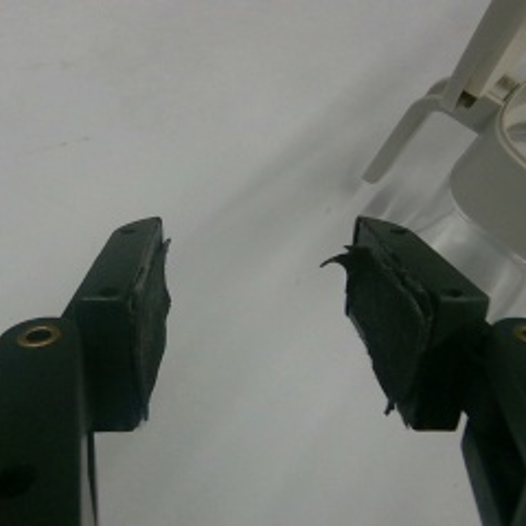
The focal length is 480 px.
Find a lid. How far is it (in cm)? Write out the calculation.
Location: (489, 60)
Edge pixels: (475, 34), (514, 63)
Apparent size = √((514 − 475)² + (63 − 34)²) = 49 px
Physical size ≈ 2.0 cm
Distance = focal length × physical size / apparent size = 480 × 2.0 / 49 = 19.6 cm
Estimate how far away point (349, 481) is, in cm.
21.4
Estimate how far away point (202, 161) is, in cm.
29.8
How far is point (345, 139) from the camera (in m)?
0.322
